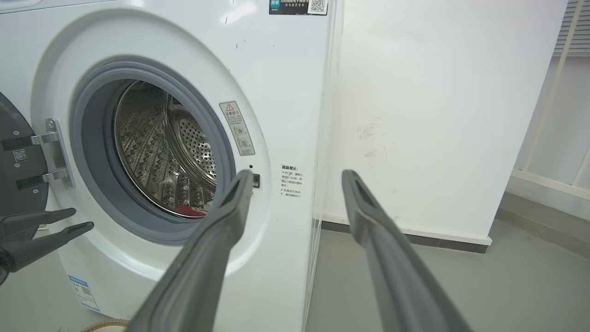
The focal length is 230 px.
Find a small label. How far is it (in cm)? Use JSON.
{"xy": [230, 109], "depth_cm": 32.8}
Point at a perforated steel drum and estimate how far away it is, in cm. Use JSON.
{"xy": [167, 162], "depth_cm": 78.2}
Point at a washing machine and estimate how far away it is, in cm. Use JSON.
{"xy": [171, 67], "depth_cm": 32.7}
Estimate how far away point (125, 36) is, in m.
0.325
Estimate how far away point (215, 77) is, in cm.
31.5
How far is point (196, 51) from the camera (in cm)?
30.6
